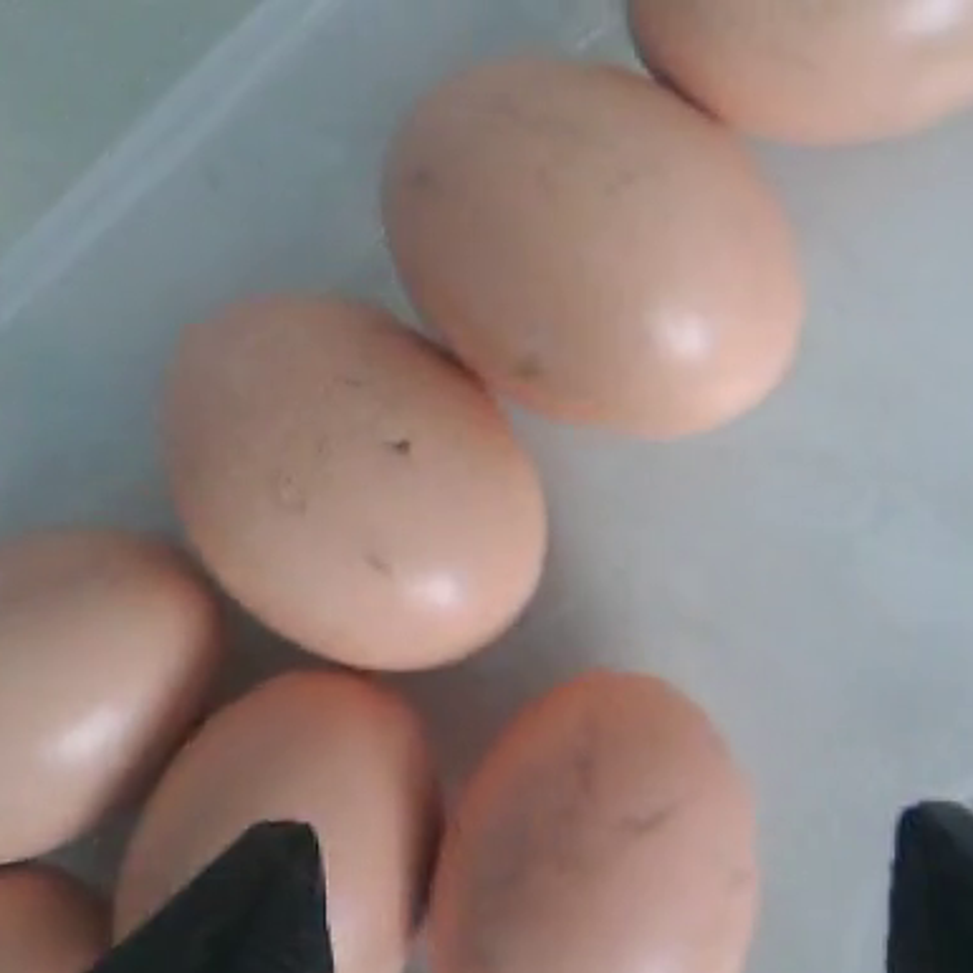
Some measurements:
Input: Would you say the brown egg at (590,238) is less than 150 mm from the gripper's fingertips?
Output: Yes.
